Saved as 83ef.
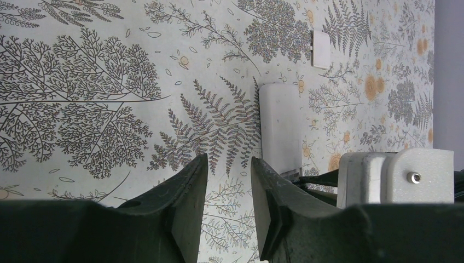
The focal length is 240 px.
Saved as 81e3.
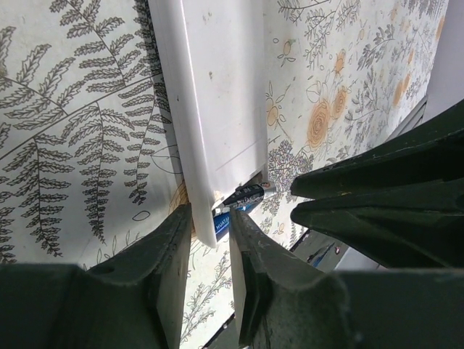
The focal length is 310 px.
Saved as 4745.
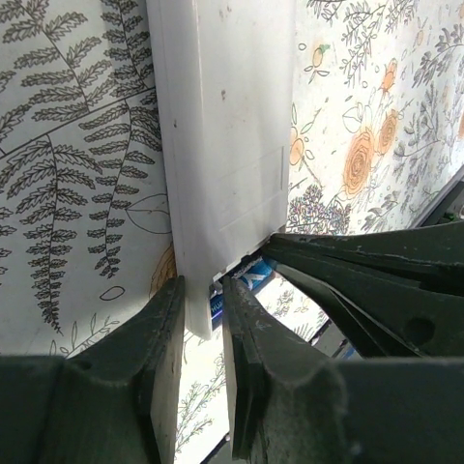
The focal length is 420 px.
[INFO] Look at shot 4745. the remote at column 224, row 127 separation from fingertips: 2.3 in
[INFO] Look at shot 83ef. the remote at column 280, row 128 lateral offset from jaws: 2.1 in right
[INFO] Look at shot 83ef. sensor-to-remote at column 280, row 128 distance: 10.2 in
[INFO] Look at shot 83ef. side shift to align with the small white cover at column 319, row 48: 4.7 in right
